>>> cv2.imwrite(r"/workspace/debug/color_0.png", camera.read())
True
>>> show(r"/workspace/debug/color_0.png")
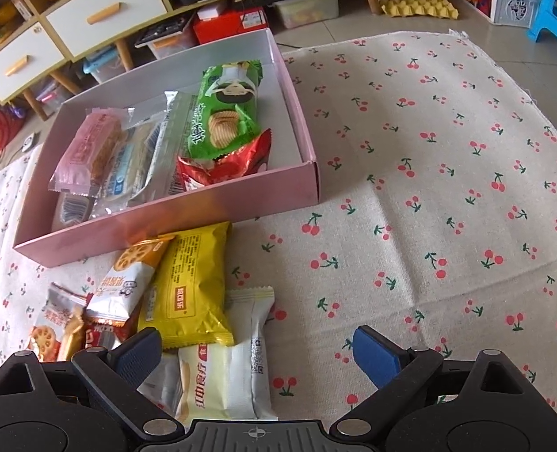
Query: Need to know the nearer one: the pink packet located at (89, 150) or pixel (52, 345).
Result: pixel (52, 345)
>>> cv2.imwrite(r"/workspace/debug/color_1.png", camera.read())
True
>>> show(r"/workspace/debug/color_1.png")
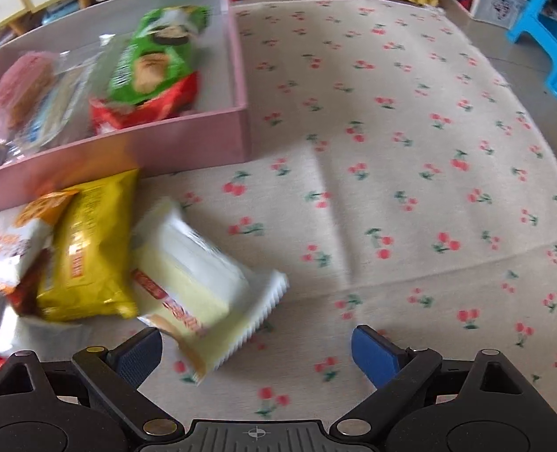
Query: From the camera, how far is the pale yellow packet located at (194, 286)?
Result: 0.15 m
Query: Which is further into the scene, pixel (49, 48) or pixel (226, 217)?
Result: pixel (49, 48)
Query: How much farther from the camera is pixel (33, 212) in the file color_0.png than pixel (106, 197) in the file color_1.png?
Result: 0.07 m
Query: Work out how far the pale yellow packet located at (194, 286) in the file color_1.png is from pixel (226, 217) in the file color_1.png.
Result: 0.05 m
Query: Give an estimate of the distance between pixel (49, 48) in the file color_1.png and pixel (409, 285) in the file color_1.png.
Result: 0.38 m
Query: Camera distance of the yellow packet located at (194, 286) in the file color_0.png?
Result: 0.18 m
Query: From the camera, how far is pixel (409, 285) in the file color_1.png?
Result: 0.16 m
